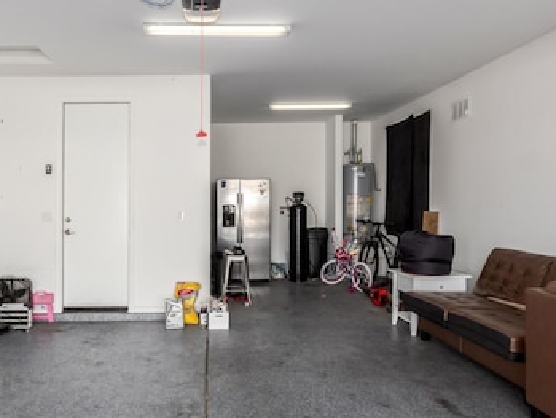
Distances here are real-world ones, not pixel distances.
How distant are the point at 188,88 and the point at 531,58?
10.6ft

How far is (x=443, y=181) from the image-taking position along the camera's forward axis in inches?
234

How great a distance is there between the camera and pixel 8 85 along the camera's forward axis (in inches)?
178

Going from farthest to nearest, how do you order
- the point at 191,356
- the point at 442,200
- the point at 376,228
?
the point at 376,228
the point at 442,200
the point at 191,356

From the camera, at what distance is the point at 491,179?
5029 mm

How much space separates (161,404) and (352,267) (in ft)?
15.0

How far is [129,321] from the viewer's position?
4.72m

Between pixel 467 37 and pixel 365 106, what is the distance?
2816 mm

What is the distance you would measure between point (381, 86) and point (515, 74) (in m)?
1.54

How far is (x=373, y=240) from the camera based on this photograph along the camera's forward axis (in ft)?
25.2

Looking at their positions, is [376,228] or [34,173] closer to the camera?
[34,173]

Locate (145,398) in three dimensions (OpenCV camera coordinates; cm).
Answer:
(-91, 129, 290)

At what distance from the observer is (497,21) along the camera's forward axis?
3840 mm

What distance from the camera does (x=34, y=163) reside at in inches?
181

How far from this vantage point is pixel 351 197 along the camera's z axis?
307 inches

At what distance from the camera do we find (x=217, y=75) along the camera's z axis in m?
4.95

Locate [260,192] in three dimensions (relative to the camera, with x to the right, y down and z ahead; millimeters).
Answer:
(-323, -258, 6954)

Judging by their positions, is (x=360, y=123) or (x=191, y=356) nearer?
(x=191, y=356)

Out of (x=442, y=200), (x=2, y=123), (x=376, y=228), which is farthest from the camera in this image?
(x=376, y=228)

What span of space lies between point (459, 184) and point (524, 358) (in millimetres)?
2731

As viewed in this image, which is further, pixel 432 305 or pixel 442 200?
pixel 442 200

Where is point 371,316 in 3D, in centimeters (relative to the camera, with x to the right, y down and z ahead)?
(102, 124, 539)

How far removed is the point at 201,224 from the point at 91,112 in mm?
1801
